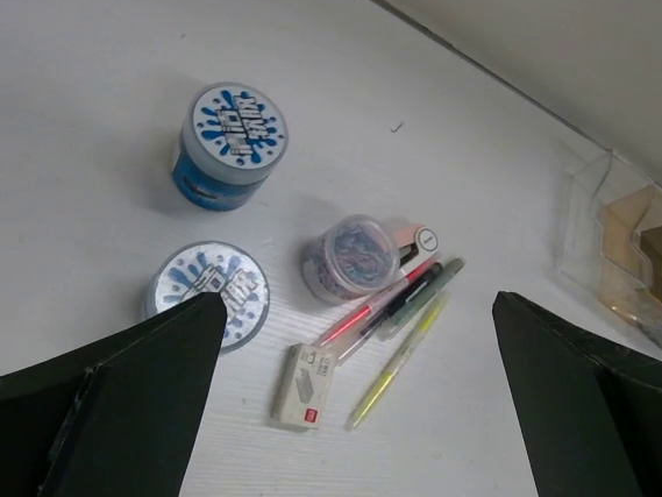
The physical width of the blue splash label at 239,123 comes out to 0.06 metres.
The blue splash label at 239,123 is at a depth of 0.29 metres.
